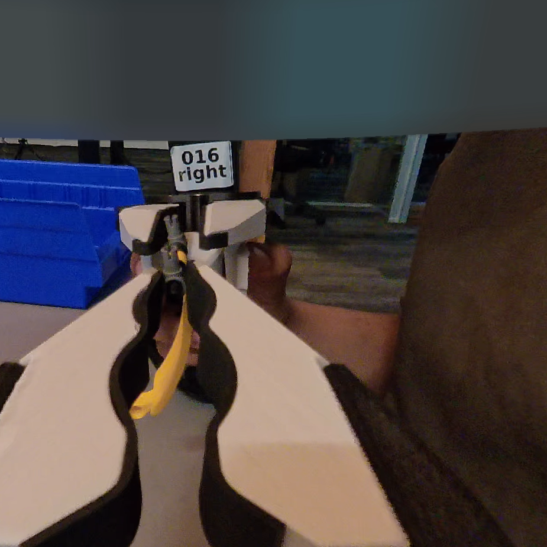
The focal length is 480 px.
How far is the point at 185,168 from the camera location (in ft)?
1.046

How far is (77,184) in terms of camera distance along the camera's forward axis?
0.574 metres

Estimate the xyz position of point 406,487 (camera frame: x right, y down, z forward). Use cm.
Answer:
(1.9, 3.2, 7.5)

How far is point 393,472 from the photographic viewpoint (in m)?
0.077

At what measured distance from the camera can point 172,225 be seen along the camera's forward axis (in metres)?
0.171

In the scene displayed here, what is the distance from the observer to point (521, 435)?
8.53 inches

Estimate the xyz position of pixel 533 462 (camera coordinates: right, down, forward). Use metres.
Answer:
(0.099, 0.076, 0.209)

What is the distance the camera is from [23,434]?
7.0 centimetres

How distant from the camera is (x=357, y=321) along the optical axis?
38.5 cm

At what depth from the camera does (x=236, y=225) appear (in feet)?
0.667

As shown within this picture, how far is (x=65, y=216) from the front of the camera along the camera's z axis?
15.01 inches

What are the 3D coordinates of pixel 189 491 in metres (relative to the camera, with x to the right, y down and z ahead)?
(-0.046, 0.115, 0.240)
